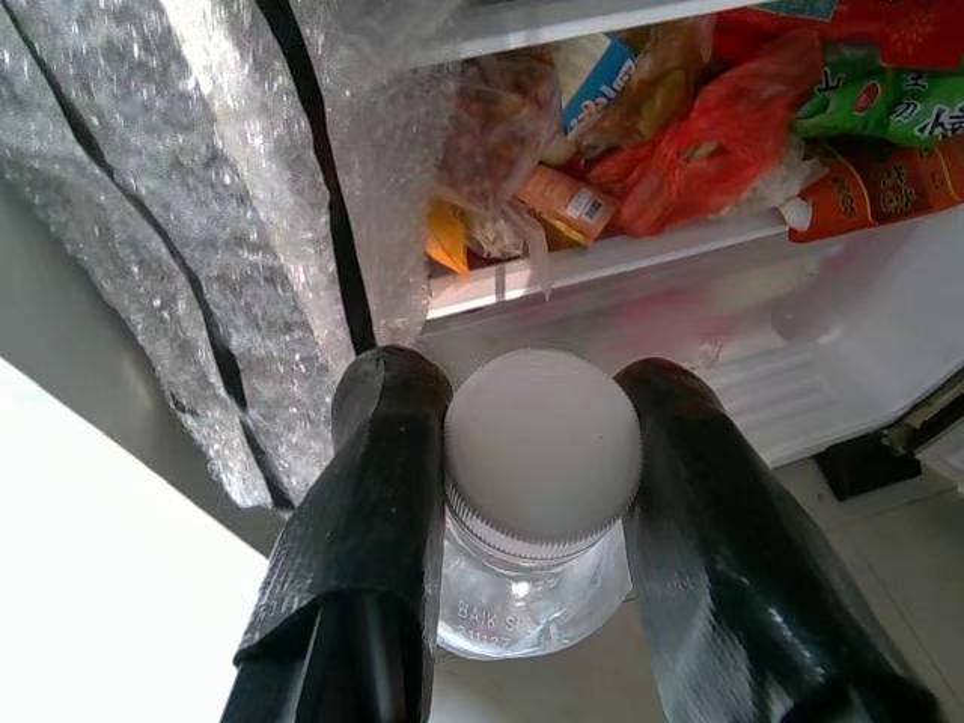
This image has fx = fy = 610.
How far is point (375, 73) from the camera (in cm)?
23.1
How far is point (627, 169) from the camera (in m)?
0.512
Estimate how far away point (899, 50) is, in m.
0.451
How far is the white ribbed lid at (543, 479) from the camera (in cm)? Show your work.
Physical span: about 2.9 cm
Edge pixels: (543, 350), (543, 558)
Span in the image = 558 - 350 = 208 px
Depth = focal length * physical span / span in the image = 610 * 2.9 / 208 = 8.5 cm
